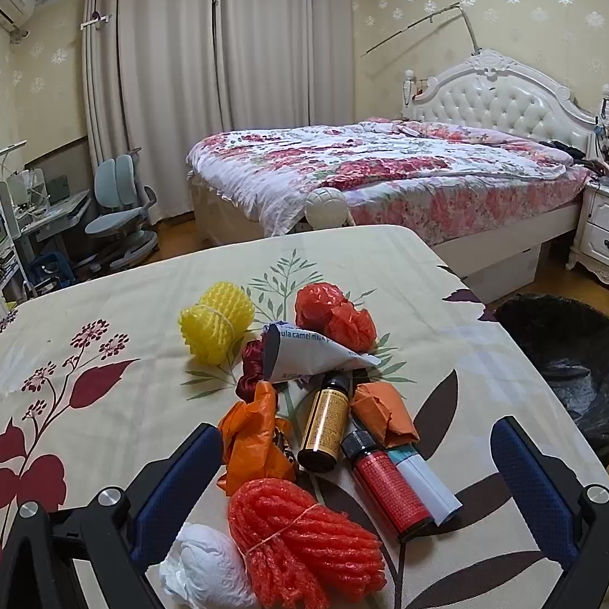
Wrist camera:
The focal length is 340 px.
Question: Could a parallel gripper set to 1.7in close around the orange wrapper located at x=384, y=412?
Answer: Yes

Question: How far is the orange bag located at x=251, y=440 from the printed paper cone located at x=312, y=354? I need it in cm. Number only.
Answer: 7.2

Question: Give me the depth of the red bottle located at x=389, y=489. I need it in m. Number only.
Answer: 0.165

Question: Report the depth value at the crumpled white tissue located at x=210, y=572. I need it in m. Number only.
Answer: 0.112

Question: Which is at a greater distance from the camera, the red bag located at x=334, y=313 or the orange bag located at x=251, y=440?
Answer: red bag

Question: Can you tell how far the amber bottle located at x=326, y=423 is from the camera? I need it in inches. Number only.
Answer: 7.8

